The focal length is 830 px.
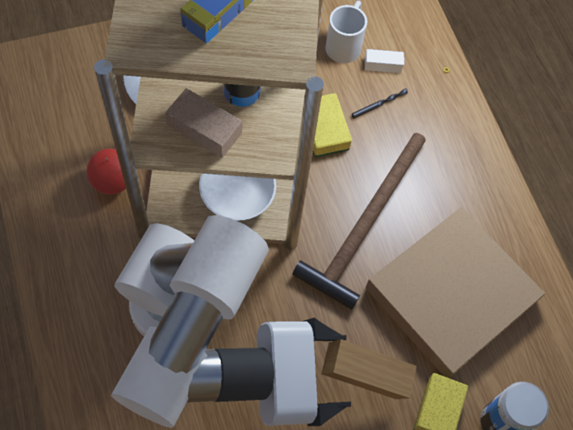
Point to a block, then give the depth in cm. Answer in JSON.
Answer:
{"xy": [384, 61], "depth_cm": 149.1}

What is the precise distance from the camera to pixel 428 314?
4.196 feet

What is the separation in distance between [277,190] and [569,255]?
1274mm

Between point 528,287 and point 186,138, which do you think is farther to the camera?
point 528,287

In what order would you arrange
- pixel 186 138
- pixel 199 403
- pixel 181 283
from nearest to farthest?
pixel 181 283, pixel 186 138, pixel 199 403

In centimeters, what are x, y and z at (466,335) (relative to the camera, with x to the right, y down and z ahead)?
(27.4, 18.4, 126.7)

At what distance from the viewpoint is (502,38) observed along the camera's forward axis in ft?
8.740

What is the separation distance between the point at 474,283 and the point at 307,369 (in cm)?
34.2

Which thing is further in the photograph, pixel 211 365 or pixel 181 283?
pixel 211 365

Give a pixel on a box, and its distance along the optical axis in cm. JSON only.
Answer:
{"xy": [216, 6], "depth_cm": 94.1}

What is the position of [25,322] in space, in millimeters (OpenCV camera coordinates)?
(-400, 165, 1281)

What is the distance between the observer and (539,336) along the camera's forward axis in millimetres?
1316

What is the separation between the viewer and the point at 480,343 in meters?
1.263

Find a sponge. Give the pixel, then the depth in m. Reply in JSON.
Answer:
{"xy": [441, 408], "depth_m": 1.224}

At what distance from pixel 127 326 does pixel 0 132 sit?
1.356 feet

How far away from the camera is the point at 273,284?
132.9 cm

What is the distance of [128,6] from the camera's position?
97.5 cm

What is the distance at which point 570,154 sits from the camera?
249.3cm

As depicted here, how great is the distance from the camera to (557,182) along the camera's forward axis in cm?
245.0

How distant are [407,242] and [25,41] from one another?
765 millimetres
